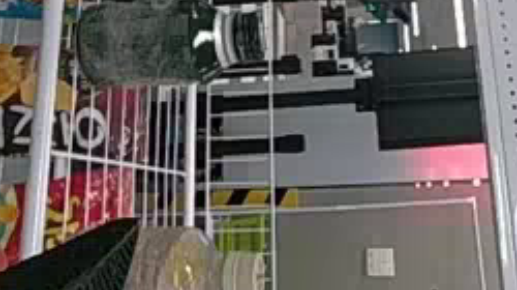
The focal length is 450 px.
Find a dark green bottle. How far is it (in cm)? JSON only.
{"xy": [141, 42], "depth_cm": 31.3}
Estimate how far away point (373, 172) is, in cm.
215.1
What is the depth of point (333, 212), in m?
2.13
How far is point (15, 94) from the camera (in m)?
0.48
